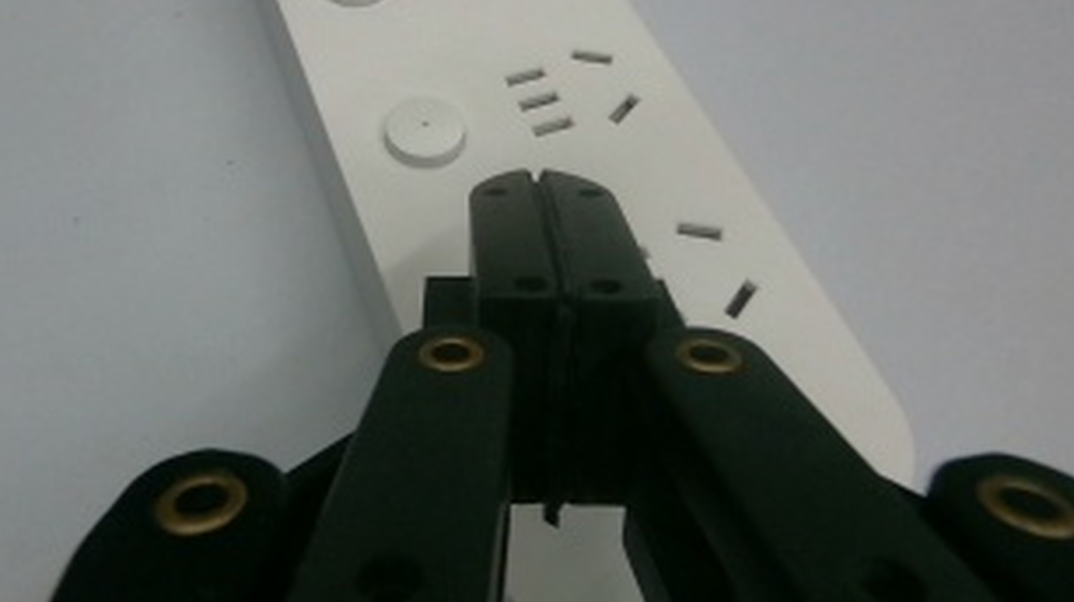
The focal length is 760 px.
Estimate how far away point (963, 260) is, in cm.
16.9
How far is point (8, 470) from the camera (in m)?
0.135
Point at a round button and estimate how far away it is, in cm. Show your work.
Location: (425, 124)
Edge pixels: (386, 133), (463, 133)
Span in pixels = 463 − 386 = 77 px
Actual span ≈ 1.3 cm
Depth = focal length × actual span / span in pixels = 760 × 1.3 / 77 = 12.8 cm
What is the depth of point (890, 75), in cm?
19.5
